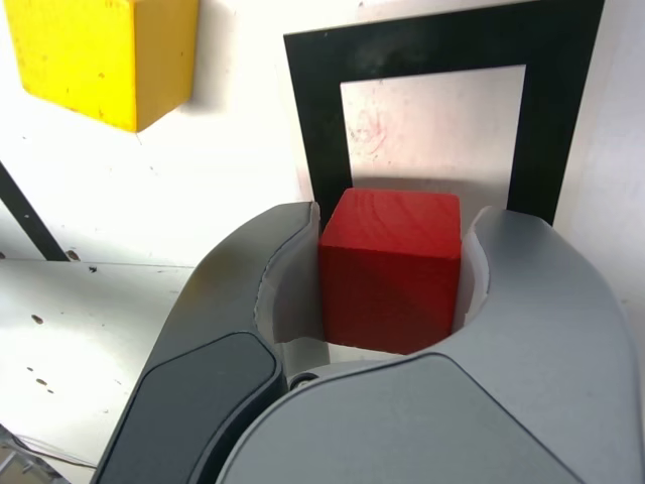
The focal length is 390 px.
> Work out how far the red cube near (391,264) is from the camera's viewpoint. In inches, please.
4.3 in
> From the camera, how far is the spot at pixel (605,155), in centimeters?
13.6 cm
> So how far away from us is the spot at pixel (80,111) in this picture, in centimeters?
12.7 cm
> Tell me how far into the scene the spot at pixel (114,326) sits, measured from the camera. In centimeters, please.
28.2 cm
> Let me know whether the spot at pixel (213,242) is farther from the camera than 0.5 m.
no
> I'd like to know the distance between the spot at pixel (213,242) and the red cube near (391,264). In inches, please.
4.9 in
